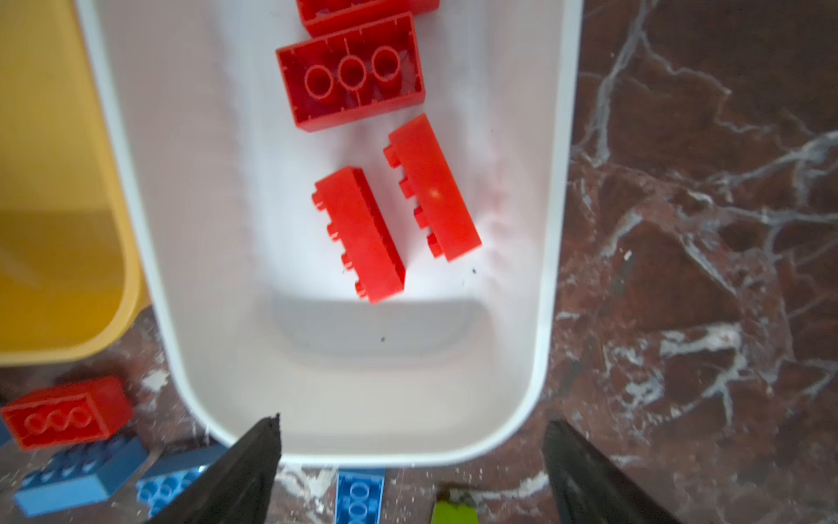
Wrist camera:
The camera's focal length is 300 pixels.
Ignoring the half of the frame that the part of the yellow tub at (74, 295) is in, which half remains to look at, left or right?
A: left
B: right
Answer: B
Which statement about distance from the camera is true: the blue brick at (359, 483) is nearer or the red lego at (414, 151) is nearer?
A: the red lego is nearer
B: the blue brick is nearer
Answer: A
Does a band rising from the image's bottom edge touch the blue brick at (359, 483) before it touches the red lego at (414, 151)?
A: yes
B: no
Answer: A
